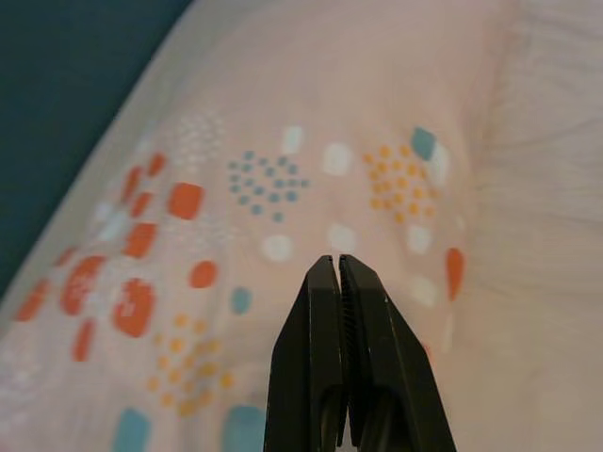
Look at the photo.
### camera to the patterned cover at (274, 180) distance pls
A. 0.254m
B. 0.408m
A. 0.254m

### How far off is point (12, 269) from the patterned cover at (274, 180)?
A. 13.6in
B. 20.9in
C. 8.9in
B. 20.9in

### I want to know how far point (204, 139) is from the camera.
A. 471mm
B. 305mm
B. 305mm

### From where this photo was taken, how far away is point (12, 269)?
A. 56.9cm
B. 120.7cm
A. 56.9cm

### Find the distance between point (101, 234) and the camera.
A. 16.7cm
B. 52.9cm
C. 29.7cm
C. 29.7cm

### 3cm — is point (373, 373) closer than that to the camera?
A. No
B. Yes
A. No

